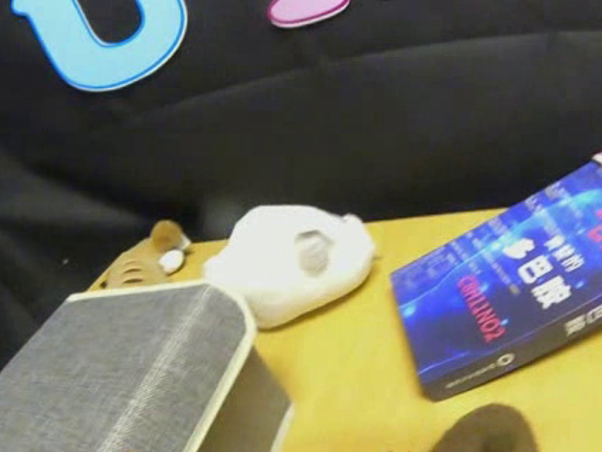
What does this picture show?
A yellowish surface in front of a black cloth backdrop holds a book, a white rounded object, a grey fabric-textured object and a small brown item, with colourful shapes on the cloth above.
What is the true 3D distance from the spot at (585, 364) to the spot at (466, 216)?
33.0 centimetres
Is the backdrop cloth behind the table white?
No, it's black.
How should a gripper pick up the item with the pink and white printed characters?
Close the jaws across its thin side, gripping the front and back covers firmly.
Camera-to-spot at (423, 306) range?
42.4 centimetres
